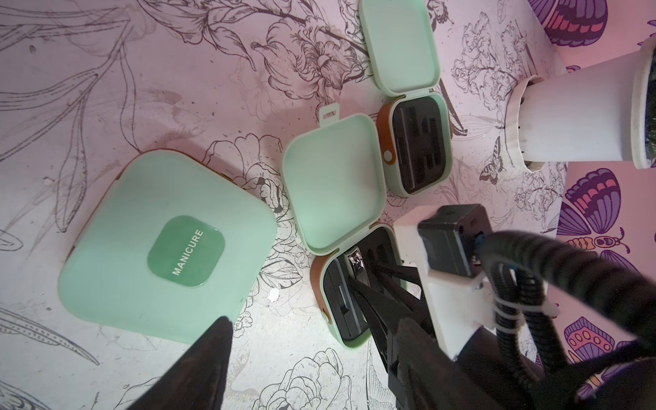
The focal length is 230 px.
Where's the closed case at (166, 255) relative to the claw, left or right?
left
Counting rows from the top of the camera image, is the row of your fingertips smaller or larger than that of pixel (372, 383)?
smaller
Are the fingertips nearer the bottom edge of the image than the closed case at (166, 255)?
yes
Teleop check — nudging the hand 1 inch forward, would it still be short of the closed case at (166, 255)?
yes
